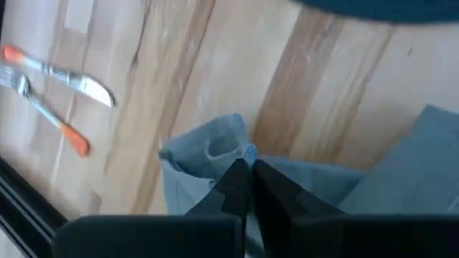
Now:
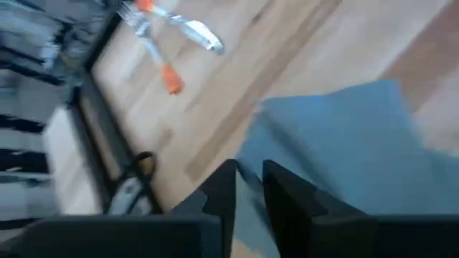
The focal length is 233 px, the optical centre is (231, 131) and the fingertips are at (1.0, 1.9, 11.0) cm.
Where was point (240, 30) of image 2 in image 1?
[125, 77]
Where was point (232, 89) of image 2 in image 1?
[139, 141]
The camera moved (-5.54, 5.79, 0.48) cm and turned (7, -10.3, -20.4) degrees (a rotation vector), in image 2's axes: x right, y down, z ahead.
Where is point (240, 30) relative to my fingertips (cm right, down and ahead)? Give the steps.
Same point in image 1: (125, 77)
Lens distortion: small
Without the rotation = (125, 77) rotated by (-7, 10.3, 20.4) degrees = (192, 84)
Shift in y = 84 - 30 = 54 px
Pixels from centre = 84 - 131 = -47 px
Depth = (focal length · move down - pixels from centre · move ahead) / shift = (233 · 5.79 - (-47) · 0.48) / 54 = (1349.07 - (-22.56)) / 54 = 1371.63 / 54 = 25.4 cm
Right of the camera = (x - centre x) · depth / focal length = (240 - 231) · 25.4 / 233 = 1.0 cm
Down from the camera = (y - centre y) · depth / focal length = (30 - 131) · 25.4 / 233 = -11.0 cm
From the fingertips = (right, down, depth) - fingertips = (1.0, -11.0, 25.4) - (1.0, 1.9, 11.0) = (0.0, -12.9, 14.4) cm
Between the fingers? no
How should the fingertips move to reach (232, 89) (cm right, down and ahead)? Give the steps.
Same point in image 1: (139, 141)
Lens distortion: small
Without the rotation = (139, 141) rotated by (-7, 10.3, 20.4) degrees = (181, 144)
Shift in y = 144 - 89 = 55 px
Pixels from centre = 144 - 131 = 13 px
Depth = (focal length · move down - pixels from centre · move ahead) / shift = (233 · 5.79 - 13 · 0.48) / 55 = (1349.07 - 6.24) / 55 = 1342.83 / 55 = 24.4 cm
Right of the camera = (x - centre x) · depth / focal length = (232 - 231) · 24.4 / 233 = 0.1 cm
Down from the camera = (y - centre y) · depth / focal length = (89 - 131) · 24.4 / 233 = -4.4 cm
From the fingertips = (right, down, depth) - fingertips = (0.1, -4.4, 24.4) - (1.0, 1.9, 11.0) = (-0.9, -6.3, 13.4) cm
Between the fingers? no
